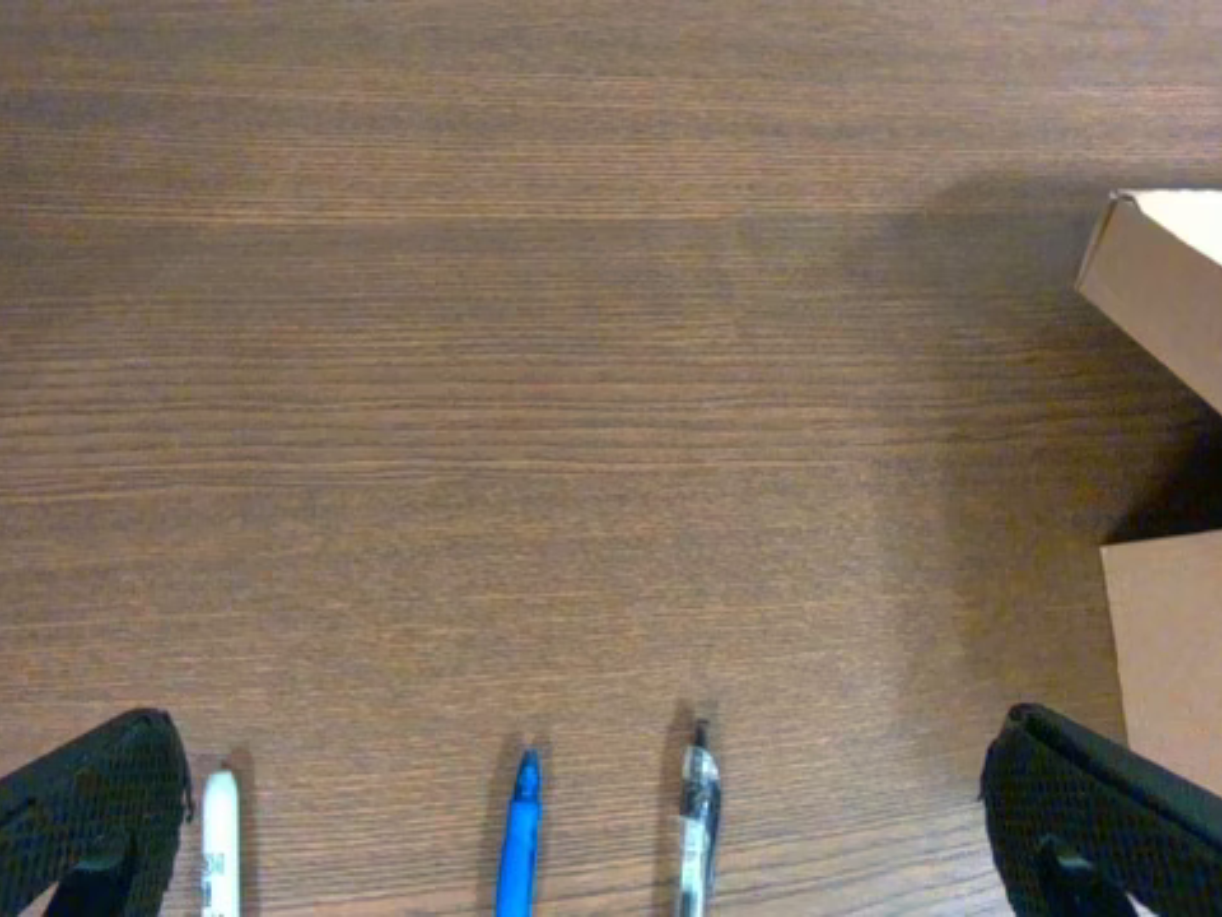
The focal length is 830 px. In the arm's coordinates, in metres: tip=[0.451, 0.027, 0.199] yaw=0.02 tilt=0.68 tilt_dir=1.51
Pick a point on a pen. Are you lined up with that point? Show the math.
Pen: pixel (515, 877)
Going straight down, the gripper lands at: (557, 680)
Error right in the picture ≈ -0.012 m
Error up in the picture ≈ -0.064 m
Picture right, in the arm's axes = (cos(yaw), sin(yaw)) = (cos(0.02), sin(0.02)) = (1.000, 0.020)
Picture up, in the arm's axes = (-sin(yaw), cos(yaw)) = (-0.020, 1.000)
Move = error right * picture right + error up * picture up = -0.012 * (1.000, 0.020) + (-0.064) * (-0.020, 1.000) = (-0.011, -0.064) m
New position = tip + move = (0.451, 0.027) + (-0.011, -0.064) = (0.440, -0.037) m
Distance to move = sqrt((-0.011)^2 + (-0.064)^2) = 0.065 m
Lined up (within 0.02 m)? 0.065 >= 0.02, so no
